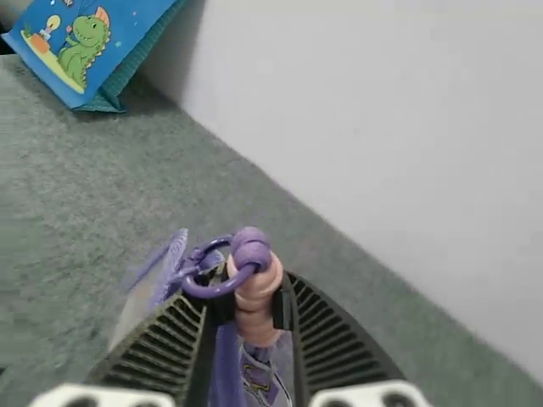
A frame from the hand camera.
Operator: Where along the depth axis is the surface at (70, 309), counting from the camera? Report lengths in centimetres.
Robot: 33.0 centimetres.
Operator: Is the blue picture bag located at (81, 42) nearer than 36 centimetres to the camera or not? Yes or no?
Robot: No.
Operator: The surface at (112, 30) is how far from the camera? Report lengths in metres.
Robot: 0.494 metres.
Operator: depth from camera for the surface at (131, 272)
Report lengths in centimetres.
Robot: 37.4 centimetres.
